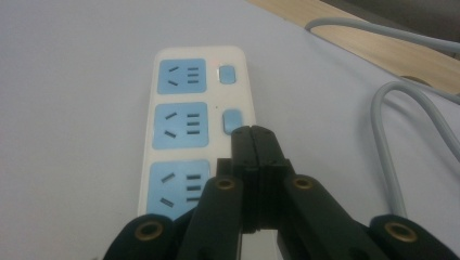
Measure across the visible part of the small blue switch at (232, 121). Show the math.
Physical size ≈ 1.1 cm
Edge pixels: (224, 122), (241, 121)
Apparent size = √((241 − 224)² + (122 − 121)²) = 17 px
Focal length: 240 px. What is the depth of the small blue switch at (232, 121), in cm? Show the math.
Distance from the camera = focal length × physical size / apparent size = 240 × 1.1 / 17 = 15.5 cm
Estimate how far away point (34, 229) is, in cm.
14.5
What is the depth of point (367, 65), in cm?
22.6
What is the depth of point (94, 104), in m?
0.193
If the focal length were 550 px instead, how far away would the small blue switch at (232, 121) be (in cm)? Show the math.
Distance from the camera = focal length × physical size / apparent size = 550 × 1.1 / 17 = 35.6 cm
